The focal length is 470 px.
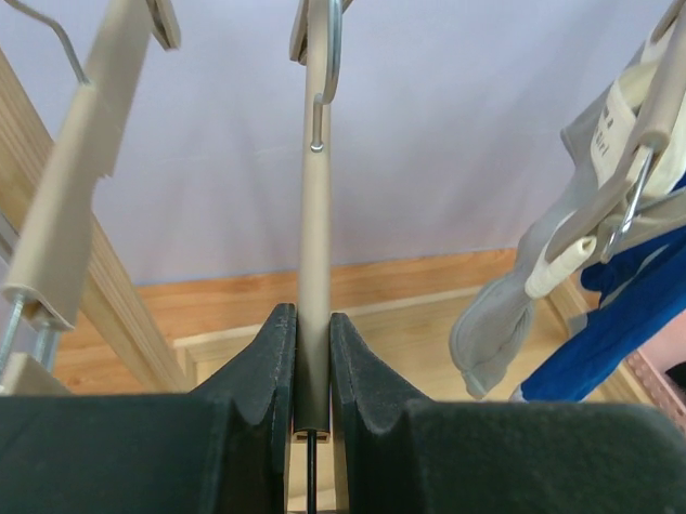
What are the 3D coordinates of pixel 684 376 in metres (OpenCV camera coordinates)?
(0.418, 0.146, 0.586)

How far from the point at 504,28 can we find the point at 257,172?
322 mm

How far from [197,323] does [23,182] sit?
0.515m

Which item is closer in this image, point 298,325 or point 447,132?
point 298,325

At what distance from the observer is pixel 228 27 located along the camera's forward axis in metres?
0.447

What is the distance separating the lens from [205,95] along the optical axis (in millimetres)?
496

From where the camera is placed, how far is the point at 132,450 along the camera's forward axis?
32 millimetres

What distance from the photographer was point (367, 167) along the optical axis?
0.613m

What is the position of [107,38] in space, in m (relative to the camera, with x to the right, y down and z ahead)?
(-0.102, -0.095, 0.196)

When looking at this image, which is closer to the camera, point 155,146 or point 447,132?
point 155,146

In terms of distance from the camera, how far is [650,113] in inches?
7.42

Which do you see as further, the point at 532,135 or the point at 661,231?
the point at 532,135

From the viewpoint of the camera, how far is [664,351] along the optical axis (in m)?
0.684

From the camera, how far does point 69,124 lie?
167 millimetres

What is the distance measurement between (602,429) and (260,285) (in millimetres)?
707

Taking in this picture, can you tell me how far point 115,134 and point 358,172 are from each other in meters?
0.444

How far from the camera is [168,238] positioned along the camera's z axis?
0.648 metres
